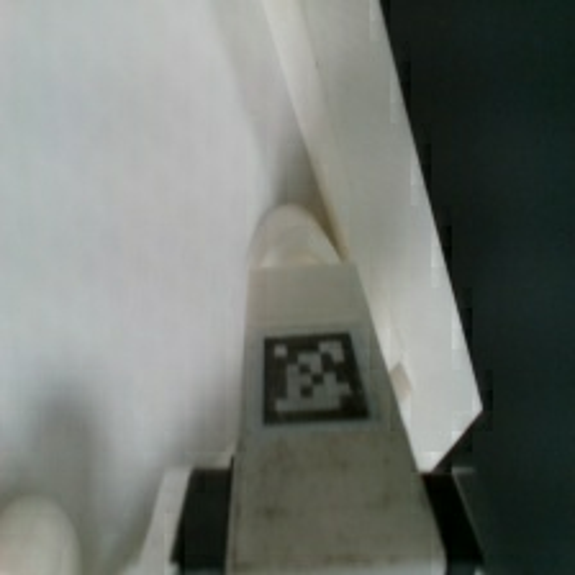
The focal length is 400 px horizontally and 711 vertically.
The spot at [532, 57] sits 15.2 centimetres from the camera.
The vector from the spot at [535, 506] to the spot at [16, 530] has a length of 21.3 centimetres.
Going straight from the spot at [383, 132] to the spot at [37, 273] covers 11.7 centimetres.
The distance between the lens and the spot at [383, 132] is 12.2 centimetres.
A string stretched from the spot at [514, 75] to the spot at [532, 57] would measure 0.8 centimetres.
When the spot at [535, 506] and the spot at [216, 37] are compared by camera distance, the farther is the spot at [535, 506].
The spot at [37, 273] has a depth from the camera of 13.8 centimetres.
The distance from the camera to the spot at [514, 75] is 15.2 centimetres.
